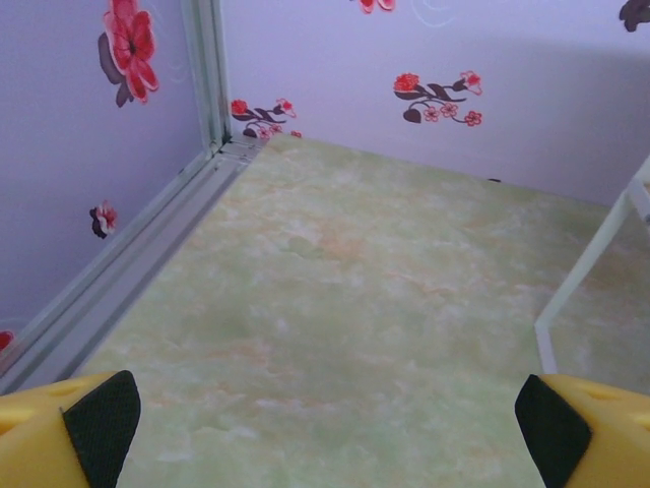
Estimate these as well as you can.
Which direction and how far sideways to align the fingertips with the white shelf leg located at (622, 208)? I need it in centimeters. Return JSON. Use signs: + is right.
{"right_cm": 20.3}
Along the approach direction, how far is the white shelf leg located at (622, 208) past the fingertips? I need it in centimeters. Return JSON.
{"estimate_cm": 18.9}
